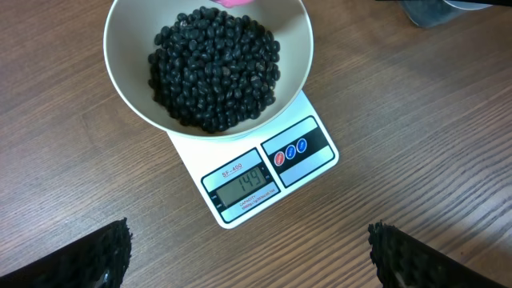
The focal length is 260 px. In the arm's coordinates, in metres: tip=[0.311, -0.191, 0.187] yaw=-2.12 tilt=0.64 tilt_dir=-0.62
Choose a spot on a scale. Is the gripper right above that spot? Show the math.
Scale: pixel (258, 166)
Where the gripper would land: (246, 208)
Offset right in the picture ≈ 0.013 m
Offset up in the picture ≈ 0.044 m
Picture right, in the arm's axes = (cos(yaw), sin(yaw)) = (cos(-2.12), sin(-2.12)) = (-0.522, -0.853)
Picture up, in the arm's axes = (-sin(yaw), cos(yaw)) = (0.853, -0.522)
Move = offset right × picture right + offset up × picture up = 0.013 × (-0.522, -0.853) + 0.044 × (0.853, -0.522) = (0.031, -0.034) m
Target = tip + move = (0.311, -0.191) + (0.031, -0.034) = (0.342, -0.225) m
Length of the move = √(0.031² + (-0.034)²) = 0.046 m
Lined up (within 0.02 m)? 0.046 ≥ 0.02, so no
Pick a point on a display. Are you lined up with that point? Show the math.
Display: pixel (241, 187)
Where the gripper would land: (246, 208)
Offset right in the picture ≈ -0.005 m
Offset up in the picture ≈ 0.022 m
Picture right, in the arm's axes = (cos(yaw), sin(yaw)) = (cos(-2.12), sin(-2.12)) = (-0.522, -0.853)
Picture up, in the arm's axes = (-sin(yaw), cos(yaw)) = (0.853, -0.522)
Move = offset right × picture right + offset up × picture up = -0.005 × (-0.522, -0.853) + 0.022 × (0.853, -0.522) = (0.021, -0.007) m
Target = tip + move = (0.311, -0.191) + (0.021, -0.007) = (0.332, -0.198) m
Length of the move = √(0.021² + (-0.007)²) = 0.022 m
Lined up (within 0.02 m)? 0.022 ≥ 0.02, so no
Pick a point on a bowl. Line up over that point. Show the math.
Bowl: pixel (138, 18)
Where the gripper would land: (246, 208)
Offset right in the picture ≈ -0.101 m
Offset up in the picture ≈ 0.169 m
Picture right, in the arm's axes = (cos(yaw), sin(yaw)) = (cos(-2.12), sin(-2.12)) = (-0.522, -0.853)
Picture up, in the arm's axes = (-sin(yaw), cos(yaw)) = (0.853, -0.522)
Move = offset right × picture right + offset up × picture up = -0.101 × (-0.522, -0.853) + 0.169 × (0.853, -0.522) = (0.197, -0.002) m
Target = tip + move = (0.311, -0.191) + (0.197, -0.002) = (0.508, -0.193) m
Length of the move = √(0.197² + (-0.002)²) = 0.197 m
Lined up before moving (within 0.02 m)? 0.197 ≥ 0.02, so no
